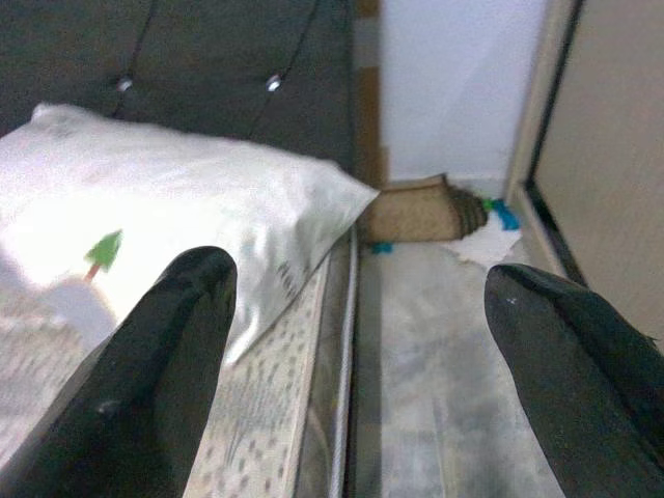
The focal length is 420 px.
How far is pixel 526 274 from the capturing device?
0.090 metres

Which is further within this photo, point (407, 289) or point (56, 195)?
point (407, 289)

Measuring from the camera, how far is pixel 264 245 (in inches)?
20.75

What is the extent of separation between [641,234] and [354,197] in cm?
50.3

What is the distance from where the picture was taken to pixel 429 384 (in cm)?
89.4

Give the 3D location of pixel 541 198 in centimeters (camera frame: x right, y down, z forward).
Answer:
(54.7, -14.1, 111.3)

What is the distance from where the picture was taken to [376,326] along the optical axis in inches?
40.17

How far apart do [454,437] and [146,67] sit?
2.949 feet

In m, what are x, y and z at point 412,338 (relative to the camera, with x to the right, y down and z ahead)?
(0.180, 0.204, 0.985)

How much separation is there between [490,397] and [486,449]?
4.27 inches

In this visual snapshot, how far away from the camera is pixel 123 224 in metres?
0.486

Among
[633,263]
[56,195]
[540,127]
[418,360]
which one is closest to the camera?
[56,195]

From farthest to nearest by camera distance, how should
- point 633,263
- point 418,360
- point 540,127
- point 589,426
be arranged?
point 540,127 → point 418,360 → point 633,263 → point 589,426

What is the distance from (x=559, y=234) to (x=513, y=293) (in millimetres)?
1044

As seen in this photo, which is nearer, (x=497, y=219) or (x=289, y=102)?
(x=289, y=102)

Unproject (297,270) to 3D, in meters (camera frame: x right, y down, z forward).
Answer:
(-0.054, 0.027, 0.595)

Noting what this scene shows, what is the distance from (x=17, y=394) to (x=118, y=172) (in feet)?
0.944

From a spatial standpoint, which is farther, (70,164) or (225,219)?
(70,164)

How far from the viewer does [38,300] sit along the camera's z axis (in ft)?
1.989

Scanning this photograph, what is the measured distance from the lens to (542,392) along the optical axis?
0.080m

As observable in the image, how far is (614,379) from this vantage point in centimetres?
6.1

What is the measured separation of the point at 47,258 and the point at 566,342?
22.67 inches

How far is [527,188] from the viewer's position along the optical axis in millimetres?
1182
